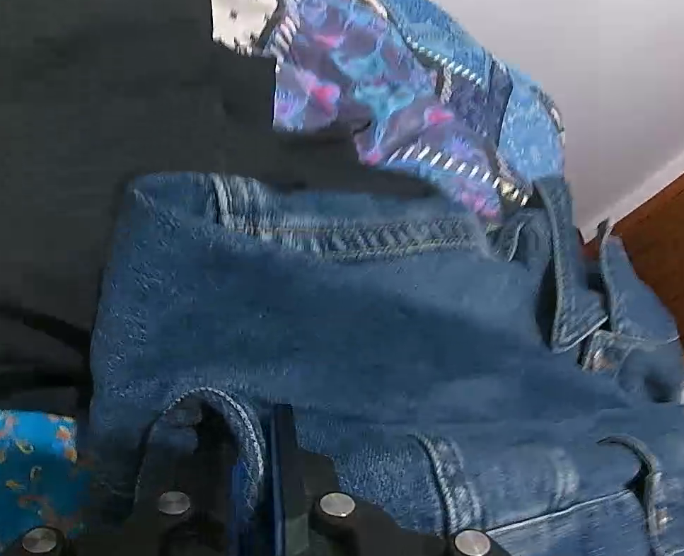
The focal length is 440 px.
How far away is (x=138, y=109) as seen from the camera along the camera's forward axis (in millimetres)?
151

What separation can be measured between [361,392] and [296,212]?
57mm

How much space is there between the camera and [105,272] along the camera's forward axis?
9.3 centimetres

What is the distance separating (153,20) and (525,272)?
0.732 feet

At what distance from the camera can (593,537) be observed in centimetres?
12.5

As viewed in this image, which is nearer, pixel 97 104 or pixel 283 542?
pixel 283 542

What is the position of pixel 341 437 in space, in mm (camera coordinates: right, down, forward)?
(1, 45, 117)

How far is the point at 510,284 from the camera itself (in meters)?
0.183

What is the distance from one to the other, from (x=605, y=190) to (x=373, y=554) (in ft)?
7.492

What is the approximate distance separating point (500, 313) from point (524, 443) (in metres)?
0.053

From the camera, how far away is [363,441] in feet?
0.390

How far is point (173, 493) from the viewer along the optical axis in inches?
2.70

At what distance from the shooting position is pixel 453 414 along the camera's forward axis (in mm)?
153

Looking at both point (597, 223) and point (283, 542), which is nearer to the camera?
point (283, 542)

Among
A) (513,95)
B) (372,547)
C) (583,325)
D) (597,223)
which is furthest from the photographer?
(597,223)

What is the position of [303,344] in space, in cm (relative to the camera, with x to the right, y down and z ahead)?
(-1.0, 1.8, 11.7)

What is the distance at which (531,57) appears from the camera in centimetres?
126.0
